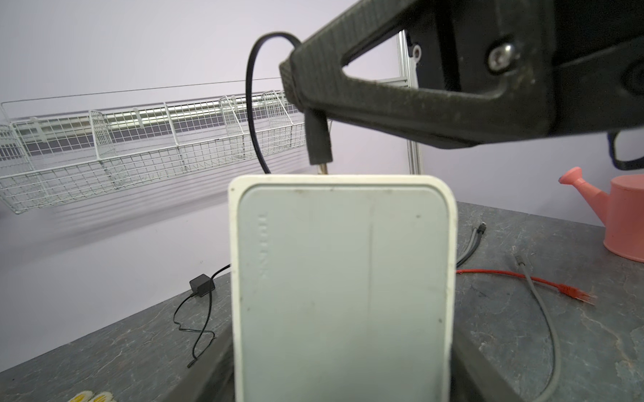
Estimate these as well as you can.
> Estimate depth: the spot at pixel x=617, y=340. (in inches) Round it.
~11 inches
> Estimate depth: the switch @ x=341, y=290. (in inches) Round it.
~3 inches
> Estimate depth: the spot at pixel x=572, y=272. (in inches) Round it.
~15 inches
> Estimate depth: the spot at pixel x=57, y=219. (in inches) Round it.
~20 inches
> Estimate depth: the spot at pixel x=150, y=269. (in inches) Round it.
~24 inches
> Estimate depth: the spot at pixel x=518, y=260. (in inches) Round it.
~17 inches
